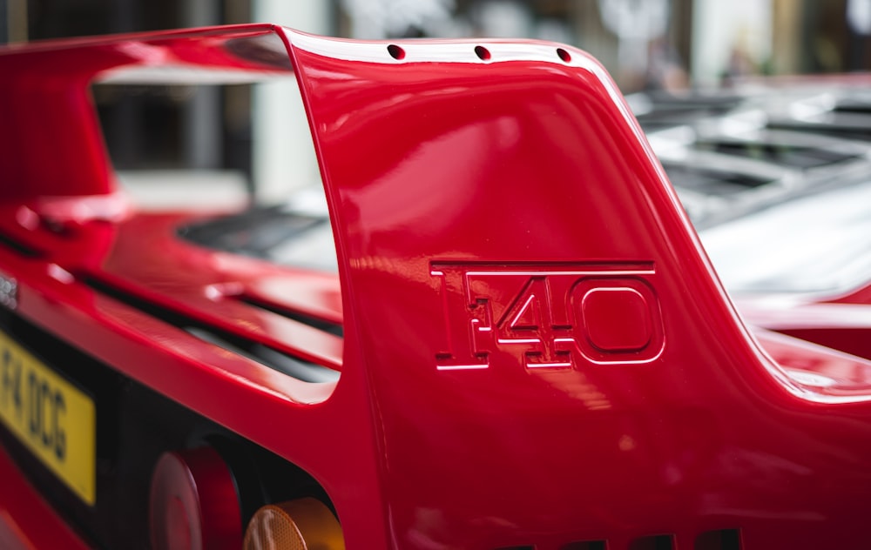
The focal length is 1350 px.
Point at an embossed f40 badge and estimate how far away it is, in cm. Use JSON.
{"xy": [549, 314], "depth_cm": 109.8}
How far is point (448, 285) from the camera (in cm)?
108.0
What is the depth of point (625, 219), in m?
1.113
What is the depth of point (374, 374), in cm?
105.4
